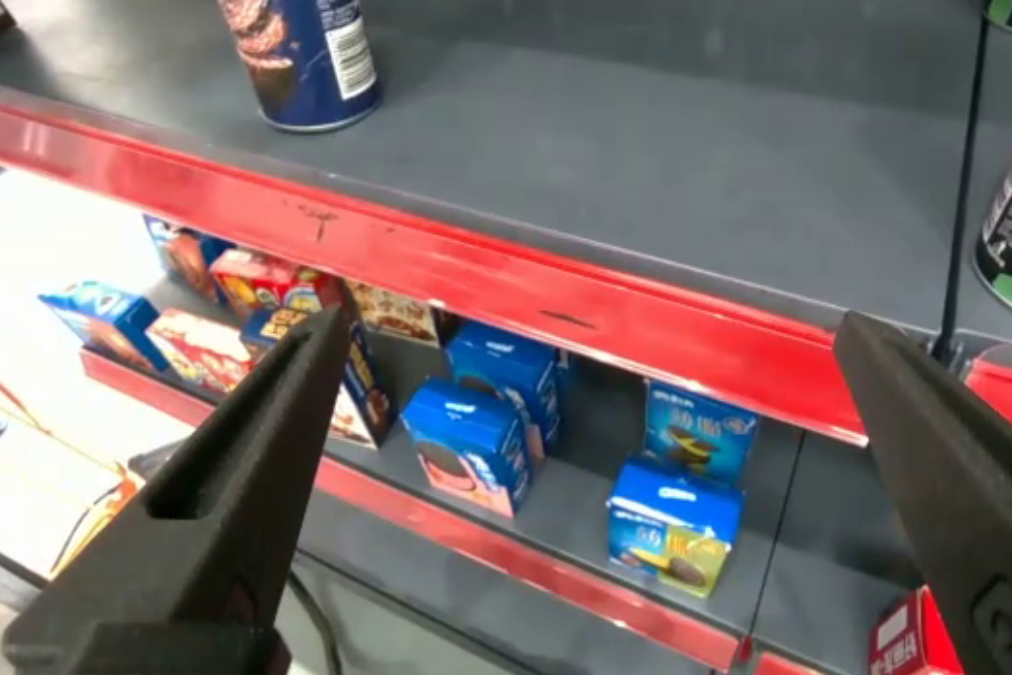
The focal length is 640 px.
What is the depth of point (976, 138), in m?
0.29
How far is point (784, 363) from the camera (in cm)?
24.6
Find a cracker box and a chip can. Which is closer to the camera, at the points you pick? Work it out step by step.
Cracker box: at (673, 524), depth ≈ 47.6 cm
Chip can: at (303, 47), depth ≈ 29.7 cm
Comparison: 29.7 < 47.6
Answer: chip can
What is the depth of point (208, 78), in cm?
36.9
